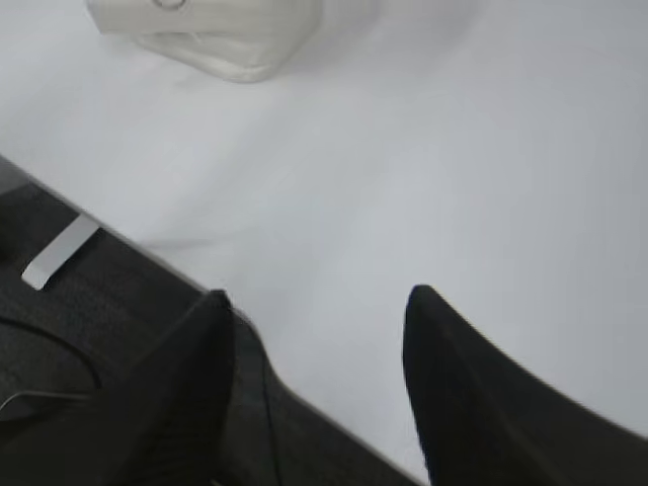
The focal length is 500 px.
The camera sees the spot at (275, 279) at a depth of 0.334 meters.
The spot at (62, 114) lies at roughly 0.414 meters from the camera.
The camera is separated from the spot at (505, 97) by 0.412 meters.
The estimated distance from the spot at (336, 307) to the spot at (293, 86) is 0.199 meters.
